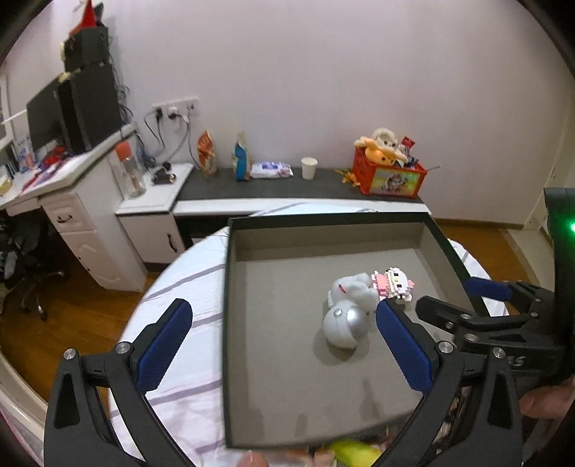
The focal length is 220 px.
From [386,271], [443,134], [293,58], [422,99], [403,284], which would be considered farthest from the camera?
[443,134]

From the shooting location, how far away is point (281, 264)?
0.915 ft

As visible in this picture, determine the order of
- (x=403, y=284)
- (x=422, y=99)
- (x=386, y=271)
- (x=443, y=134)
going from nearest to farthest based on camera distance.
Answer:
(x=403, y=284)
(x=386, y=271)
(x=422, y=99)
(x=443, y=134)

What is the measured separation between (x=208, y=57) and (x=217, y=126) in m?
0.363

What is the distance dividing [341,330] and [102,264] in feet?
3.672

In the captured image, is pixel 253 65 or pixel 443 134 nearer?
pixel 253 65

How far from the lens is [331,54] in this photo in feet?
2.363

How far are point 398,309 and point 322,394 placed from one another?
13.7 centimetres

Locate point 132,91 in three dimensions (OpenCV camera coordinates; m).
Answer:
(-0.755, -0.729, 0.742)

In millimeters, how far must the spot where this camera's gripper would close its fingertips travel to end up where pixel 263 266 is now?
146

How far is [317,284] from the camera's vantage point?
0.850 feet

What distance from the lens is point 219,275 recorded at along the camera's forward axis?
0.266 meters

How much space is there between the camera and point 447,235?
4.570 feet

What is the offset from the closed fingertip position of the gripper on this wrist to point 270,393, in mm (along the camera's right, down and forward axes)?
(-11, 111, 38)

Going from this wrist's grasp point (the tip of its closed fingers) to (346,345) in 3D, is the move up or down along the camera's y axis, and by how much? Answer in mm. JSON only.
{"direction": "down", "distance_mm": 66}

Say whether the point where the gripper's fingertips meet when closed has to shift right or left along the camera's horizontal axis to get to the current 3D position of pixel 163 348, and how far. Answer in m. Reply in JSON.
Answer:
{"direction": "left", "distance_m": 0.050}

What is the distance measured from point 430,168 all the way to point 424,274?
4.018 feet

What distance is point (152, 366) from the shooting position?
0.208ft

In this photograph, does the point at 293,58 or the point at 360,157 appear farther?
the point at 360,157

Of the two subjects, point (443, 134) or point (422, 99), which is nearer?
point (422, 99)

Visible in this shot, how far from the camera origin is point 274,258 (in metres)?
0.284

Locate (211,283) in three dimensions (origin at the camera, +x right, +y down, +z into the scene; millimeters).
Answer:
(-86, 57, 256)

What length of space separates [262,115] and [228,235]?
901mm

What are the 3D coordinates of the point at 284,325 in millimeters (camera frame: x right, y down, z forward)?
(2, 94, 221)

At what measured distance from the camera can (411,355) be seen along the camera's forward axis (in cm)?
6.8

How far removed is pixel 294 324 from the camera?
0.222 metres

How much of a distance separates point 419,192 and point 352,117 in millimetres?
716
